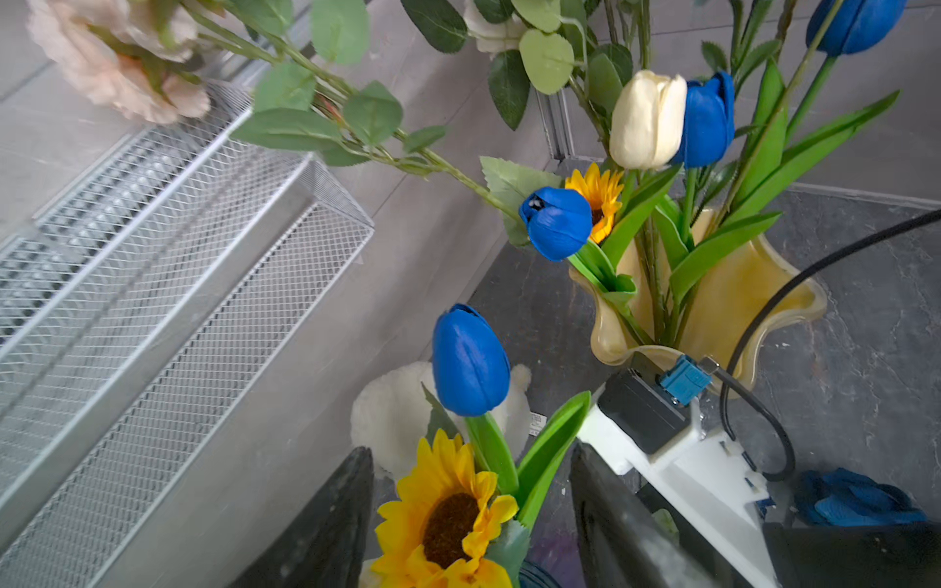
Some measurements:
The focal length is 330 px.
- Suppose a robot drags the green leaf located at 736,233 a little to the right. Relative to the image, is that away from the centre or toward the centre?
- away from the centre
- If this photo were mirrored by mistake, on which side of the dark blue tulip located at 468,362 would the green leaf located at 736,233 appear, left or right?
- left
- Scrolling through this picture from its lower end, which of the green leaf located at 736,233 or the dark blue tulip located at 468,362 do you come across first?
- the dark blue tulip
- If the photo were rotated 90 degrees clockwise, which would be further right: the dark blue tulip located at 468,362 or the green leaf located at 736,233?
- the green leaf
